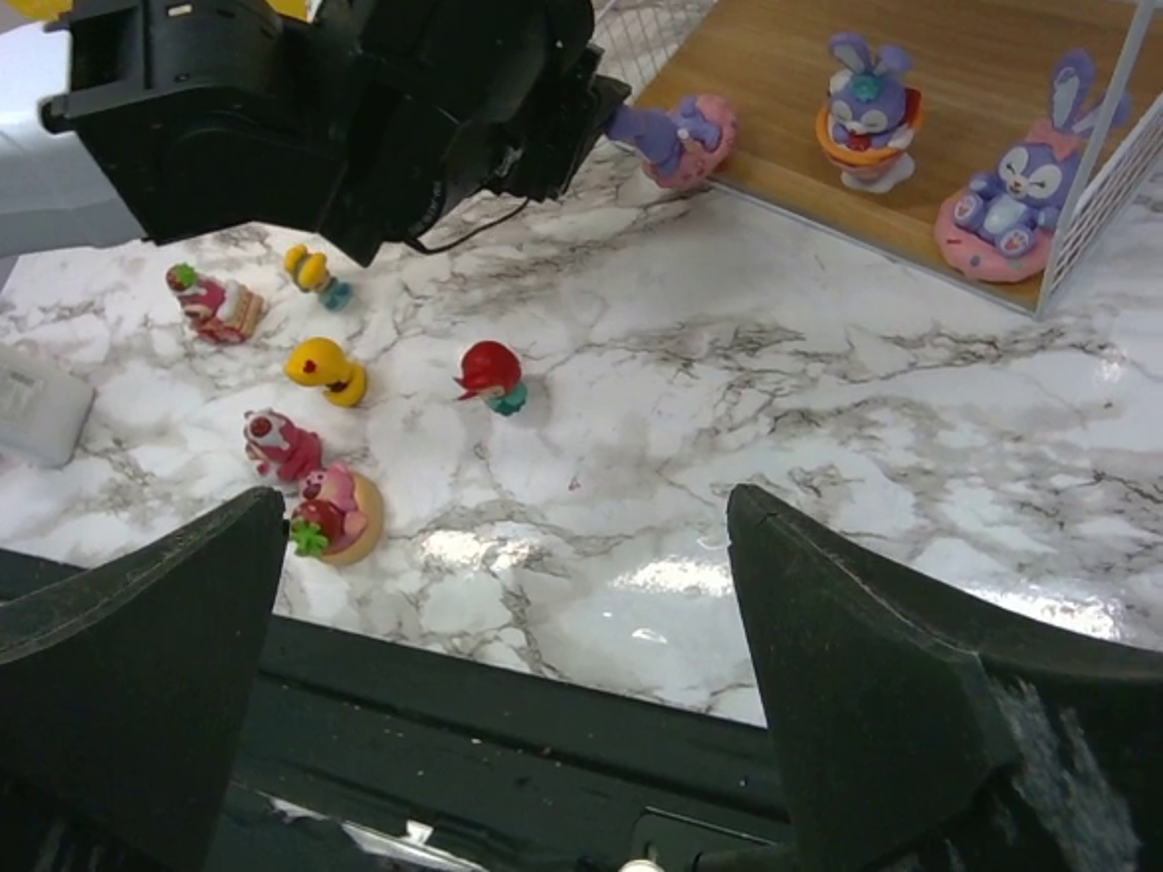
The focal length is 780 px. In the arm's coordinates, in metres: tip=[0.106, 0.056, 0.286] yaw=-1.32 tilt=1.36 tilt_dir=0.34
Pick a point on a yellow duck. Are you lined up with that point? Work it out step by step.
Yellow duck: pixel (316, 365)
Spot straight below the gripper: (750, 679)
Offset right in the picture ≈ -0.242 m
Offset up in the picture ≈ 0.203 m
Picture right, in the arm's axes = (cos(yaw), sin(yaw)) = (cos(-1.32), sin(-1.32)) = (0.248, -0.969)
Picture up, in the arm's axes = (-sin(yaw), cos(yaw)) = (0.969, 0.248)
Move = offset right × picture right + offset up × picture up = -0.242 × (0.248, -0.969) + 0.203 × (0.969, 0.248) = (0.137, 0.285) m
Goal = tip + move = (0.106, 0.056) + (0.137, 0.285) = (0.243, 0.341) m
Length of the move = √(0.137² + 0.285²) = 0.316 m
Lined up (within 0.02 m)? 0.316 ≥ 0.02, so no
